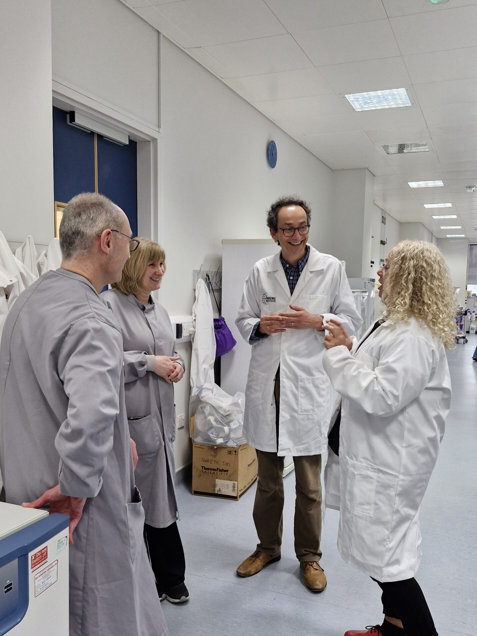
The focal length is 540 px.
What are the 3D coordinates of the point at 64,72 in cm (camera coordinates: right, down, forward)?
(-83, -116, 265)

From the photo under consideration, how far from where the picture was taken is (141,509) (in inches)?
54.3

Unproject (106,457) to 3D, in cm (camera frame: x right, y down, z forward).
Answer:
(-29, 31, 118)

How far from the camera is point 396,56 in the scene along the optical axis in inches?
143

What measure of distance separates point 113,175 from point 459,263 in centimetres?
1500

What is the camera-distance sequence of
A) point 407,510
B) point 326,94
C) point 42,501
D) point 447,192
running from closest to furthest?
point 42,501 < point 407,510 < point 326,94 < point 447,192

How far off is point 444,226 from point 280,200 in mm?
11572

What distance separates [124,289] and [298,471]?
110 cm

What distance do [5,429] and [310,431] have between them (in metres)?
1.38

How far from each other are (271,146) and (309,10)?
202cm

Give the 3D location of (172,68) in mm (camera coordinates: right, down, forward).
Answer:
(-417, -1576, 3510)

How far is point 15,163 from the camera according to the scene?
193cm

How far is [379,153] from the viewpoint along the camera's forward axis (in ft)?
20.2

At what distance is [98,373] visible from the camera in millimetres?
1153

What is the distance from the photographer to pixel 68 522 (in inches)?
39.9

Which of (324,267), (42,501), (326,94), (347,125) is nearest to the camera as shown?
(42,501)

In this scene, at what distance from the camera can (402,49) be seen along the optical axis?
353 cm

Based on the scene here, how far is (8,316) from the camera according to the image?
129 cm

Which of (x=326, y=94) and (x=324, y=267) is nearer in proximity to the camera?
(x=324, y=267)

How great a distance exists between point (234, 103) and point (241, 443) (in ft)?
9.03

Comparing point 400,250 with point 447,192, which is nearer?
point 400,250

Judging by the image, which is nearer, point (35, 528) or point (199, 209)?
point (35, 528)

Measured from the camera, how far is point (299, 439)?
2.31 m
